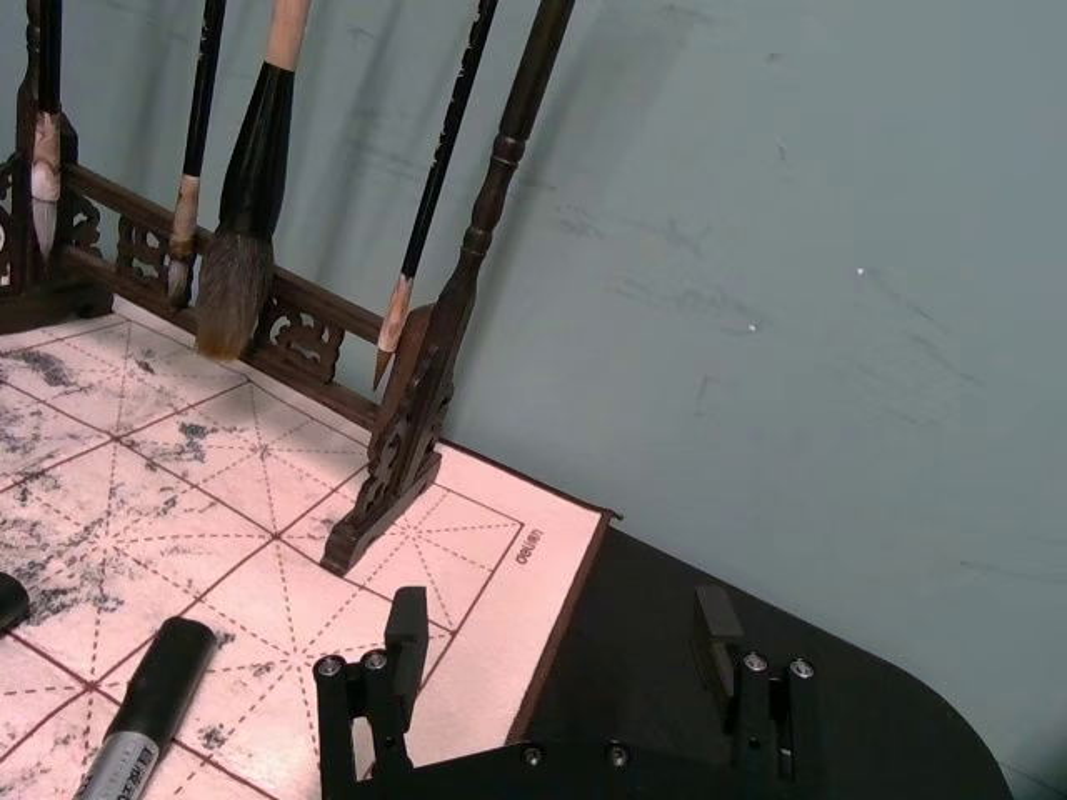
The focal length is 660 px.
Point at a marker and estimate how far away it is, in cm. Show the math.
Location: (150, 715)
Opposite edges: (122, 703), (177, 730)
Apparent size = √((177 − 122)² + (730 − 703)²) = 61 px
Real size ≈ 2.0 cm
Distance from the camera = focal length × real size / apparent size = 660 × 2.0 / 61 = 21.6 cm
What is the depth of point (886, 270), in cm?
34.2
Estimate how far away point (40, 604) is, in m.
0.244
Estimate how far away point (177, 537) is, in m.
0.290
